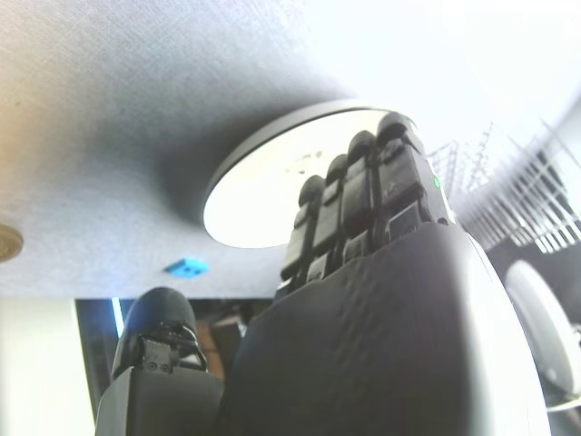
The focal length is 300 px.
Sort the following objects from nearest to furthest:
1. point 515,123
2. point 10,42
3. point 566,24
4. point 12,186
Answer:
point 10,42, point 12,186, point 566,24, point 515,123

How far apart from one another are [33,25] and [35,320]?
0.549 meters

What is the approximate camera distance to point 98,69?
12.8 centimetres

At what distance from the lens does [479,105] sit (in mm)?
300

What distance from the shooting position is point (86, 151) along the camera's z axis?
16.2 centimetres

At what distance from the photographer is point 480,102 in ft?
0.964

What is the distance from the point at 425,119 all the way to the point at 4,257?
1.142 feet

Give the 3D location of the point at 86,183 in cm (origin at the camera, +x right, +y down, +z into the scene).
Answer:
(-13.8, -3.0, 18.2)

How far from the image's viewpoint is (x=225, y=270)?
1.376 ft

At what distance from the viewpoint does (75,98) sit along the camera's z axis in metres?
0.134

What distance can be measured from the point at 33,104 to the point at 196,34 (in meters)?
0.078

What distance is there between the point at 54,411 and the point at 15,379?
7.2 cm

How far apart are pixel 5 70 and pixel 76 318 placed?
0.543 m

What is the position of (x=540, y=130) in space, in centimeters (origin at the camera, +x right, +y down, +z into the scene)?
(34.1, -15.1, 43.8)

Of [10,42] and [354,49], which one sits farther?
[354,49]

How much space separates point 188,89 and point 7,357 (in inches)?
21.31

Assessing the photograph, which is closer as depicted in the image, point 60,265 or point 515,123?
point 60,265

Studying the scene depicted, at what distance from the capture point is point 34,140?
0.470 ft

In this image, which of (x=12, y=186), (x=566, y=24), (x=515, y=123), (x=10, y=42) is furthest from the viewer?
(x=515, y=123)

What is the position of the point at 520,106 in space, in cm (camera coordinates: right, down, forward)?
(24.2, -14.5, 34.1)

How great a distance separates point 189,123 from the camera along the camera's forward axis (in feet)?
0.573

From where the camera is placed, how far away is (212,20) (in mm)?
130

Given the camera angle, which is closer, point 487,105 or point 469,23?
point 469,23
